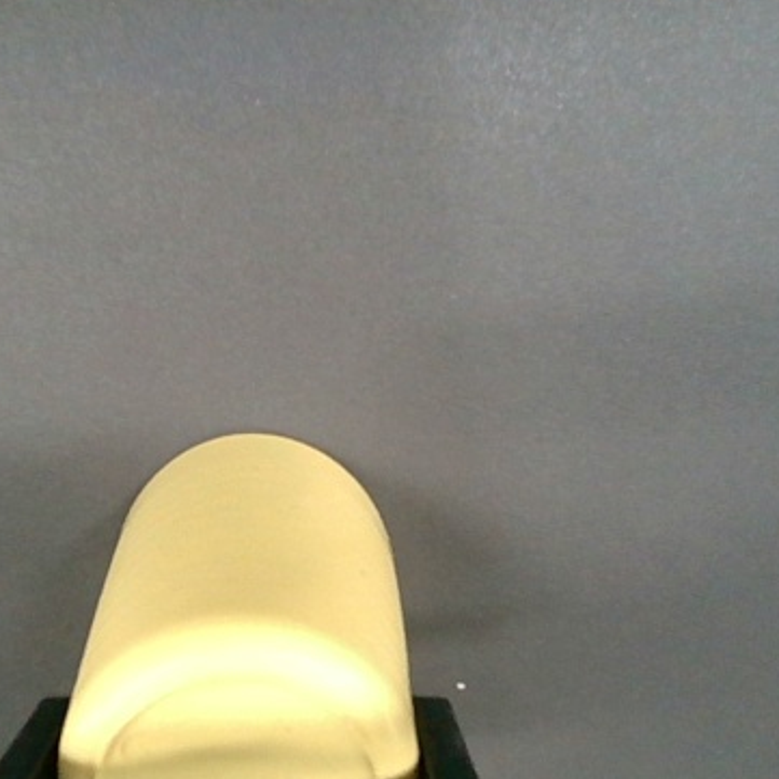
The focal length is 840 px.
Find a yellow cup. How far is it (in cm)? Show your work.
Position in the image: (240, 754)
Edges: (74, 689), (408, 689)
Size in pixels = 408 − 74 = 334 px
Physical size ≈ 5.3 cm
Depth = focal length × physical size / size in pixels = 840 × 5.3 / 334 = 13.3 cm
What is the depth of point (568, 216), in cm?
19.2
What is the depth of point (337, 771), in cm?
12.7
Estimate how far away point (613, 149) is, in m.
0.19
